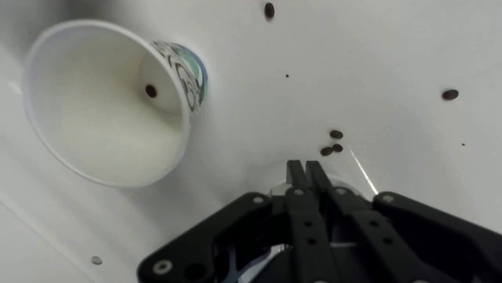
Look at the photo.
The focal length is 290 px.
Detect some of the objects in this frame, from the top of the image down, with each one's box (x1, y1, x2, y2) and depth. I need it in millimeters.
- white paper cup: [23, 20, 207, 187], 199 mm
- dark brown bean: [145, 85, 157, 98], 239 mm
- dark brown bean: [442, 89, 459, 100], 239 mm
- dark brown bean: [329, 130, 344, 139], 259 mm

